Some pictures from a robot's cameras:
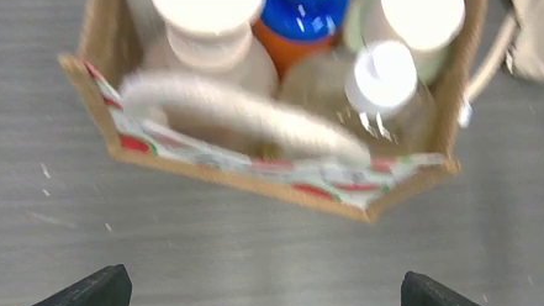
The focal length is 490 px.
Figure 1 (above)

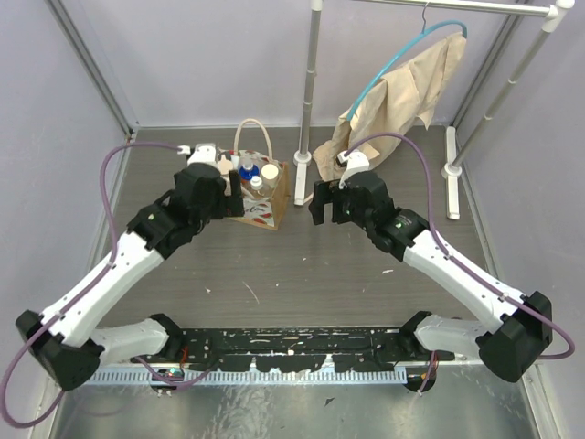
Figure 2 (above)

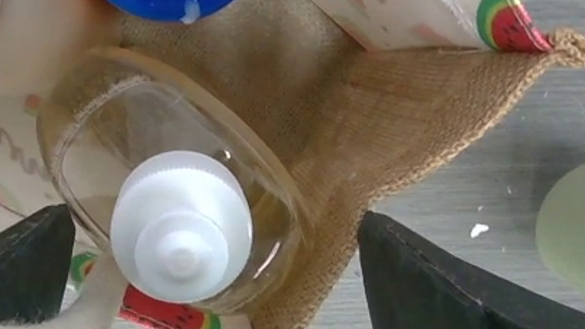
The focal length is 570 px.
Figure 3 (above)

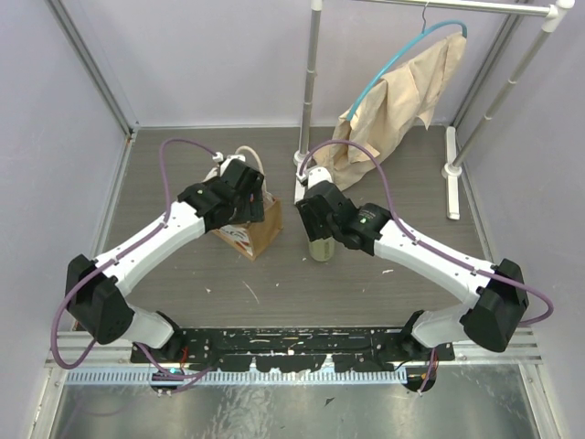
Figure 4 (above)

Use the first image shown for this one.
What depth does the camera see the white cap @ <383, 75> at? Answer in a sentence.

The white cap @ <383, 75> is at a depth of 8.6in.

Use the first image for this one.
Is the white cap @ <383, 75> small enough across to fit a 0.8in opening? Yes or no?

No.

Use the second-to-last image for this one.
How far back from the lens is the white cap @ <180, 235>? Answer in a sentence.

In camera coordinates, the white cap @ <180, 235> has a depth of 4.4in.

